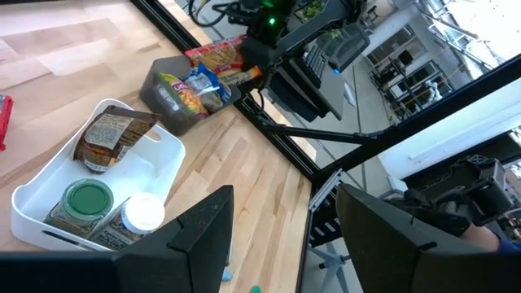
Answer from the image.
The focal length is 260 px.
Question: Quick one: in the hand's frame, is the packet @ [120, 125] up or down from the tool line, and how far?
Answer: 0.036m down

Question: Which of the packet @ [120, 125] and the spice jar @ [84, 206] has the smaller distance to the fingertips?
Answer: the spice jar

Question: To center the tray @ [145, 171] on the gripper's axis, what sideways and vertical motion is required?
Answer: 0.209m to the left / 0.131m down

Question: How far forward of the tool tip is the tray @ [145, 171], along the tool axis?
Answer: about 0.305m

